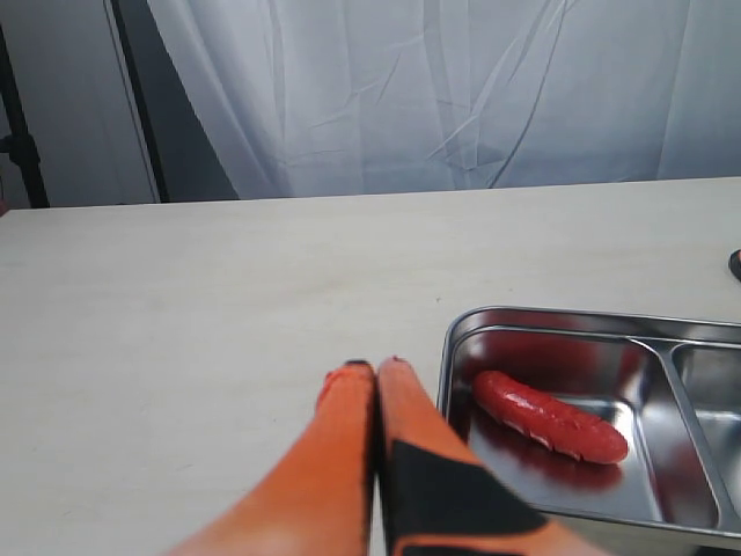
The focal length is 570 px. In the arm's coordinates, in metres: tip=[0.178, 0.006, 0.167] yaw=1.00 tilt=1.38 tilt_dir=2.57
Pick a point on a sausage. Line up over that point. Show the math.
Sausage: at (570, 431)
Spot straight below the gripper: below the picture
Gap right in the picture ≈ 0.117 m
Gap up in the picture ≈ 0.148 m
Picture right, in the arm's axes = (cos(yaw), sin(yaw)) = (cos(1.00), sin(1.00)) = (0.540, 0.841)
Picture up, in the arm's axes = (-sin(yaw), cos(yaw)) = (-0.841, 0.540)
Move = gap right × picture right + gap up × picture up = 0.117 × (0.540, 0.841) + 0.148 × (-0.841, 0.540) = (-0.061, 0.178) m
Target = tip + move = (0.178, 0.006) + (-0.061, 0.178) = (0.117, 0.184) m
Length of the move = √((-0.061)² + 0.178²) = 0.188 m
Lined up to begin with (within 0.02 m)? 0.188 ≥ 0.02, so no
